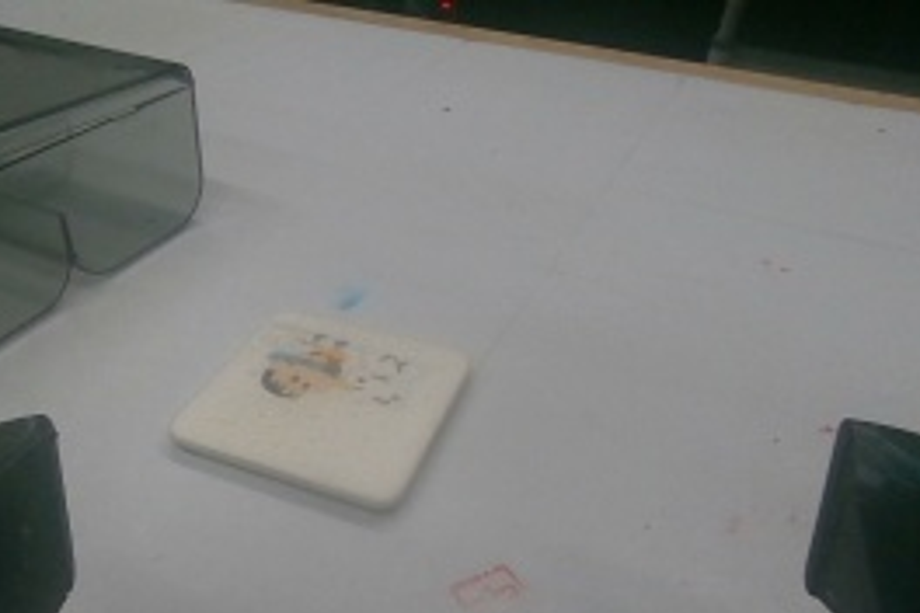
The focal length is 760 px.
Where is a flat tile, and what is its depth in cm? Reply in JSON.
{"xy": [318, 405], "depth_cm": 18.5}
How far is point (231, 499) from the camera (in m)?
0.163
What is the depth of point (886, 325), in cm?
22.0
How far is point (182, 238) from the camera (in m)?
0.251
